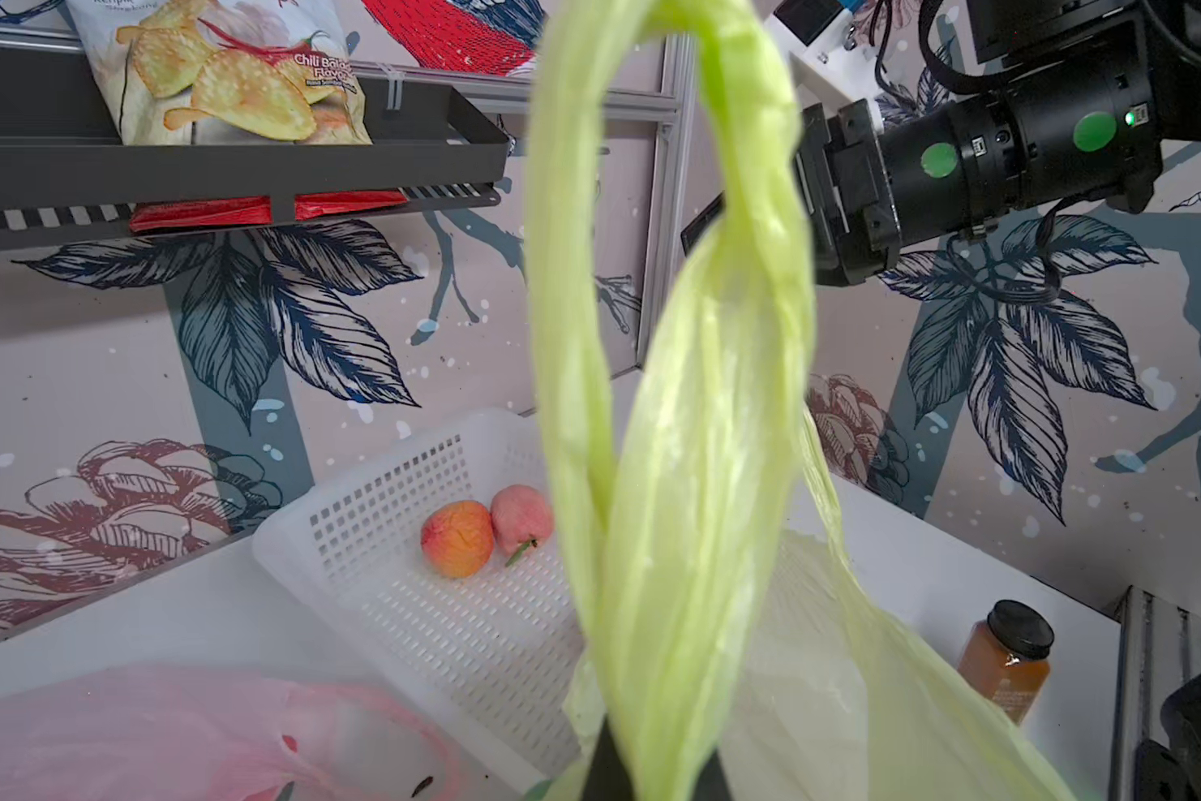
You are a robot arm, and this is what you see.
[INFO] the peach located at (455,532) grasp width (centimeters): 6.4
[INFO] the peach located at (455,532) depth estimate (centimeters): 50.8
